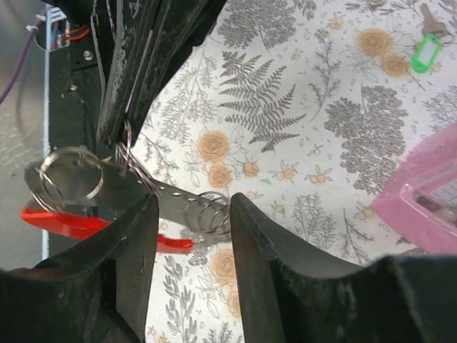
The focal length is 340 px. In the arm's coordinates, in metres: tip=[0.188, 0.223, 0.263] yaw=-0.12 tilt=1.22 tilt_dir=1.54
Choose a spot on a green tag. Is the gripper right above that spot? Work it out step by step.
Green tag: pixel (428, 49)
Spot straight below the gripper: (253, 246)
Error right in the image ≈ 0.221 m
Error up in the image ≈ 0.221 m
Image right, in the arm's axes = (cos(yaw), sin(yaw)) = (cos(-0.12), sin(-0.12)) = (0.993, -0.120)
Image up, in the arm's axes = (-sin(yaw), cos(yaw)) = (0.120, 0.993)
Move = error right × image right + error up × image up = 0.221 × (0.993, -0.120) + 0.221 × (0.120, 0.993) = (0.246, 0.193) m
Goal = tip + move = (0.188, 0.223) + (0.246, 0.193) = (0.434, 0.416) m
Length of the move = √(0.246² + 0.193²) = 0.313 m
Lined up (within 0.02 m)? 0.313 ≥ 0.02, so no
